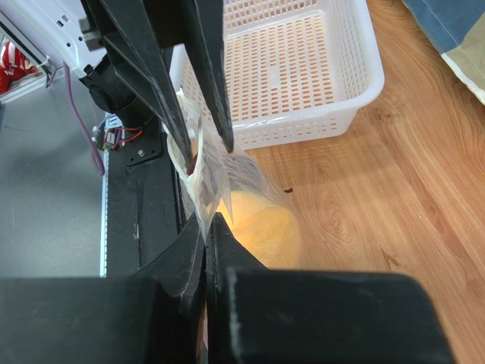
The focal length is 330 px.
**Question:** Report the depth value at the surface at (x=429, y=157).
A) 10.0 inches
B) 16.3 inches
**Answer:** B

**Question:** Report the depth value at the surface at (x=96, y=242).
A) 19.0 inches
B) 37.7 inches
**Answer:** A

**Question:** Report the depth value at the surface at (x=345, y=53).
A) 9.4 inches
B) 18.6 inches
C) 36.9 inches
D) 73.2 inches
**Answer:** B

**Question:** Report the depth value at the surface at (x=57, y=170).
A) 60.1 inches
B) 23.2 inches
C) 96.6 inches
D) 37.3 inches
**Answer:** B

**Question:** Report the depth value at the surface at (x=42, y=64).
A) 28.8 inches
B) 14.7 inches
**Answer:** A

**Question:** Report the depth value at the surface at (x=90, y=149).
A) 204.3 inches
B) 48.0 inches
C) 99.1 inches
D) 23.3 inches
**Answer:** D

